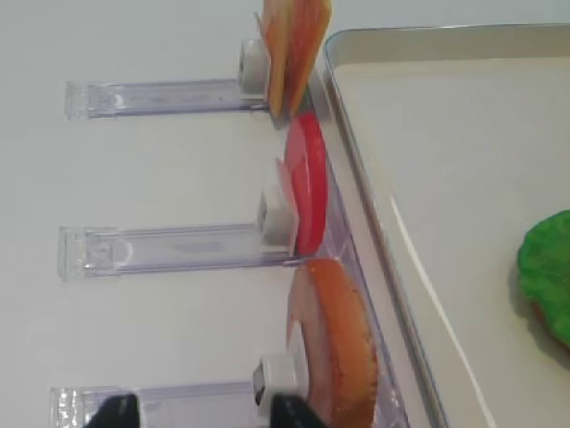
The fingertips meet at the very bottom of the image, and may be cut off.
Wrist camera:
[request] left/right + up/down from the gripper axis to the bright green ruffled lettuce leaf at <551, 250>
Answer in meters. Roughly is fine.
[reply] Right by 0.21 m, then down by 0.05 m
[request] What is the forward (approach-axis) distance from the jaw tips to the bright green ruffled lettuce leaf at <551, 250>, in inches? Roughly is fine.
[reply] 9 in
